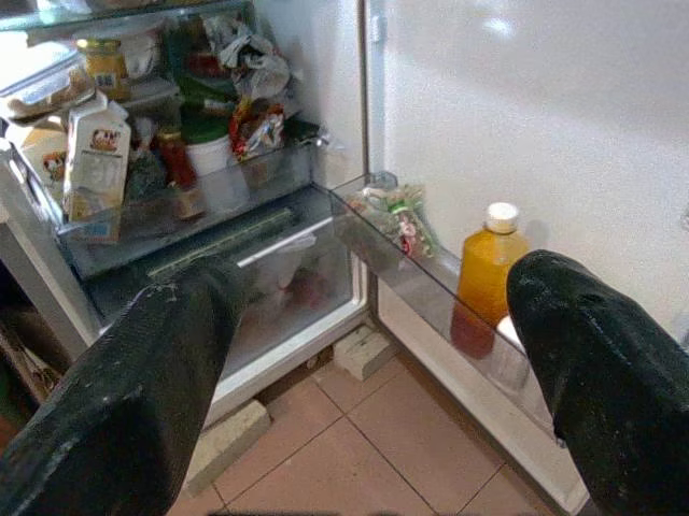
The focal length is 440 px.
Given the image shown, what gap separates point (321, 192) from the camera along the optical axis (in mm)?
868

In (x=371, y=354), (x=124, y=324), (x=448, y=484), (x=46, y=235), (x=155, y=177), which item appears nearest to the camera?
(x=124, y=324)

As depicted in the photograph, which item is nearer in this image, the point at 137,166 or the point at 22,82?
the point at 22,82

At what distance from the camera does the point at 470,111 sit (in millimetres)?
506

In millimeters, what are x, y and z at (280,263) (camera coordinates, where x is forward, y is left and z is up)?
(767, 117, -12)

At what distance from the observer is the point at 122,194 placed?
0.657 meters

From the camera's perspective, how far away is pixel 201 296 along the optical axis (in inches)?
3.11

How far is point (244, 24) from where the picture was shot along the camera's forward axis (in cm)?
78.4

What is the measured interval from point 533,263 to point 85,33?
0.761 m

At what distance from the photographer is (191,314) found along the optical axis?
0.073 meters

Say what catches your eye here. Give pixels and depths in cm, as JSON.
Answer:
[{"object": "crisper drawer", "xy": [281, 280], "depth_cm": 79.8}]

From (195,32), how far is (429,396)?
81.9 centimetres

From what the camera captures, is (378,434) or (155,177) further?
(378,434)

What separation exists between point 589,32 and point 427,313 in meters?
0.332

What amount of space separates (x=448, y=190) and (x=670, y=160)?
27.0cm

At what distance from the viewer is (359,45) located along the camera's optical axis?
2.059 feet

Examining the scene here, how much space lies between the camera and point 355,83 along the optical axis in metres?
0.669

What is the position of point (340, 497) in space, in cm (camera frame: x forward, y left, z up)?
(78.2, 1.3, -43.0)
